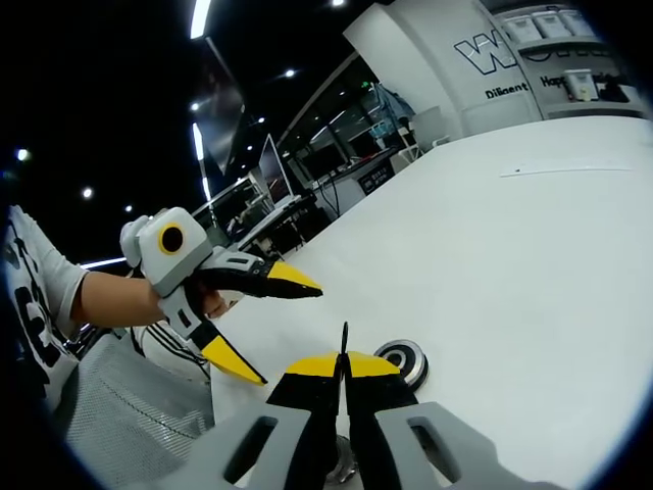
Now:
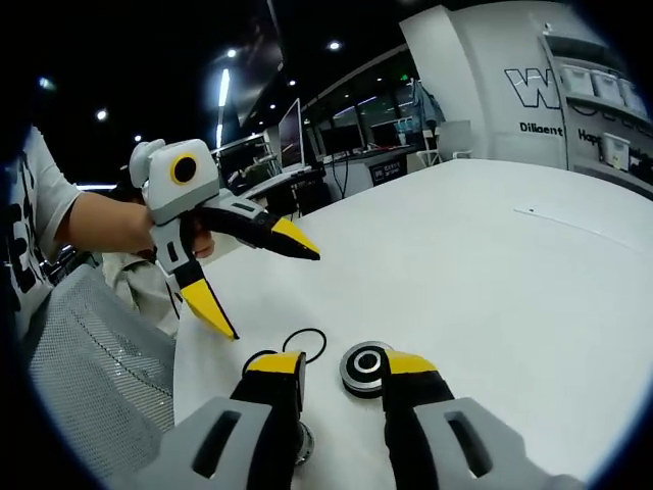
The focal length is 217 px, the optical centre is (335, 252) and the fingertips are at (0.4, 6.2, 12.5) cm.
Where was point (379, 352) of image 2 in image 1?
[402, 350]
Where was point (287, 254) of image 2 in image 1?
[289, 297]
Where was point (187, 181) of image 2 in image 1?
[177, 249]
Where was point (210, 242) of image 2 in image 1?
[219, 300]
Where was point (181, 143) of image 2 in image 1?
[162, 215]
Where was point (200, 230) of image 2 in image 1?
[206, 291]
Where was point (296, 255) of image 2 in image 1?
[299, 296]
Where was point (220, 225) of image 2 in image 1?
[222, 283]
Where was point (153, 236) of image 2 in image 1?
[162, 308]
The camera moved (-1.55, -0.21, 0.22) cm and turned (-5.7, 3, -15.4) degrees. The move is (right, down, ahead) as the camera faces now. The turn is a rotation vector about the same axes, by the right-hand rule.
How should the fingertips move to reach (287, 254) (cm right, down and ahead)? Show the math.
Match in image 1: (289, 297)
Lens distortion: small
With the camera's turn undone = (289, 297) rotated by (5.7, -3, 15.4) degrees = (270, 260)
Parallax in x = 270 − 287 = -17 px
Pixels from centre = 270 − 335 = -65 px
Depth = (focal length × move right − pixels from centre × move ahead) / parallax = (217 × (-1.55) − (-65) × 0.22) / (-17) = (-336.35 − (-14.3)) / (-17) = -322.05 / (-17) = 18.9 cm
Right of the camera = (x − centre x) × depth / focal length = (287 − 335) × 18.9 / 217 = -4.2 cm
Down from the camera = (y − centre y) × depth / focal length = (254 − 252) × 18.9 / 217 = 0.2 cm
Offset = (right, down, depth) − fingertips = (-4.2, 0.2, 18.9) − (0.4, 6.2, 12.5) = (-4.6, -6.0, 6.4) cm
Is that point where the fingertips would close? no
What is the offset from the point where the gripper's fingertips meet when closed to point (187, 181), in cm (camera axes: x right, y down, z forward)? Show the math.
Match in image 1: (177, 249)
Lens distortion: too large to triangulate
Estimated depth ≈ 15.1 cm
Right of the camera ≈ -13.1 cm
Down from the camera ≈ -6.3 cm
Offset = (right, down, depth) − fingertips = (-13.1, -6.3, 15.1) − (0.4, 6.2, 12.5) = (-13.5, -12.5, 2.6) cm
Is that point where the fingertips would close? no
